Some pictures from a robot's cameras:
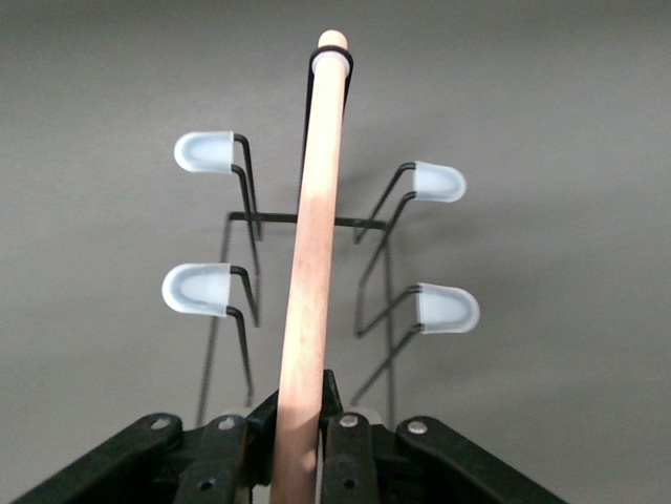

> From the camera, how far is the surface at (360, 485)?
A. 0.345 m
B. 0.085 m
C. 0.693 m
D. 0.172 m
B
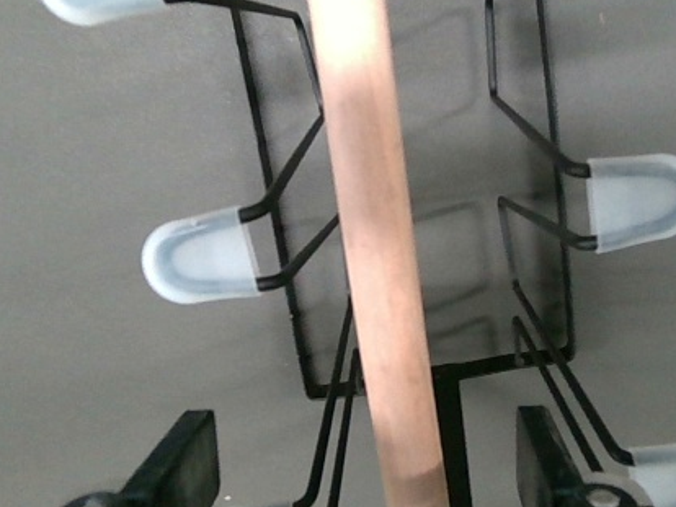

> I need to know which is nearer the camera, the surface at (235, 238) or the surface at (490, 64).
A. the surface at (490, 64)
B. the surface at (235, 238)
B
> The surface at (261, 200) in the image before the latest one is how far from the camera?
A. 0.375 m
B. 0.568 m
A
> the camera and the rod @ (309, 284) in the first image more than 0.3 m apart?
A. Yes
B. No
B
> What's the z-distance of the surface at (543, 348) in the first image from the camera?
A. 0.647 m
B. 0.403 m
B
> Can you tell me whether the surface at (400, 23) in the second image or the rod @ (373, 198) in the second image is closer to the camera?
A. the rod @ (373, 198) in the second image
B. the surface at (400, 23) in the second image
A
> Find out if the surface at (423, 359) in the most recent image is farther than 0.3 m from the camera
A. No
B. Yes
A
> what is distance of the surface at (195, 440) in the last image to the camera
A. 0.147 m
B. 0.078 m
A
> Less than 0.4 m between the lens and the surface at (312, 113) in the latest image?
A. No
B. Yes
B
